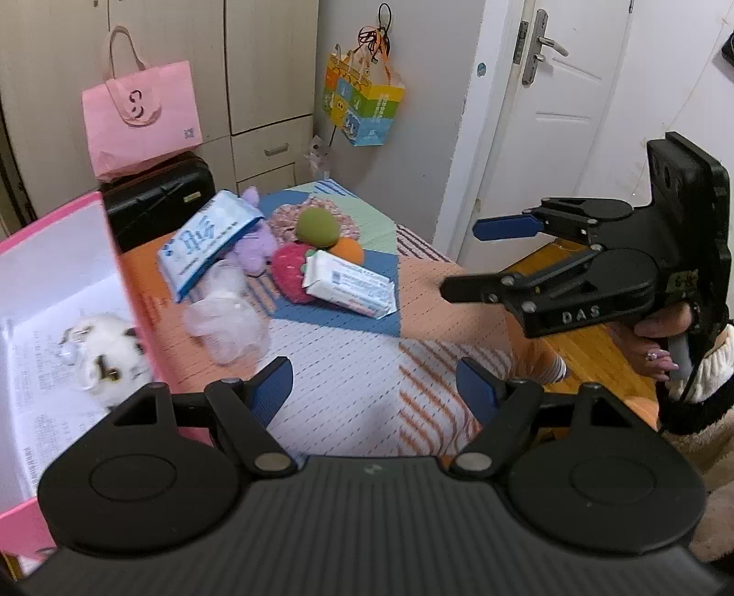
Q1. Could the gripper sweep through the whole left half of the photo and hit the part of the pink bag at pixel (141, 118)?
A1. Yes.

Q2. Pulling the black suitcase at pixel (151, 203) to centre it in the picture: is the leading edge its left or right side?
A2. Right.

